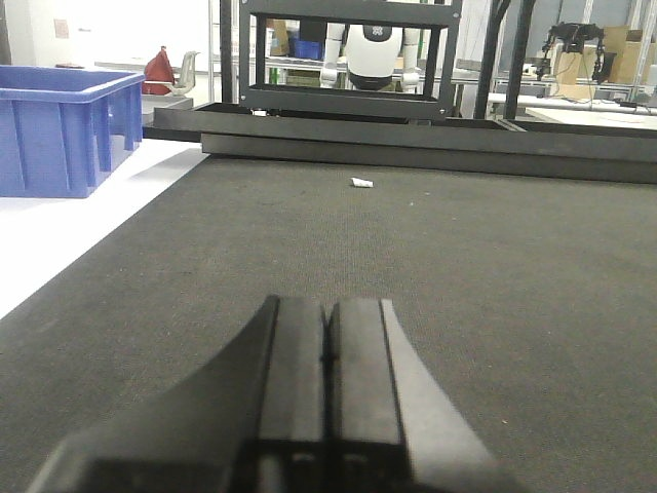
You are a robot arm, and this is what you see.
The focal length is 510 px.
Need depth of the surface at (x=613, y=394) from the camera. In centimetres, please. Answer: 34.4
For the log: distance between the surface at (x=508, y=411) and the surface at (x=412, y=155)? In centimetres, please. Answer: 66.7
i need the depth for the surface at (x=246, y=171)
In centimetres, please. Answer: 87.6
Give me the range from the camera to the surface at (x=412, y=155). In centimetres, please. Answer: 94.0
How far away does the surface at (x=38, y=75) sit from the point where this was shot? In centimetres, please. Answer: 99.7
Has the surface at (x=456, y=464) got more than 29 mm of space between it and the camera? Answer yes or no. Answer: Yes.
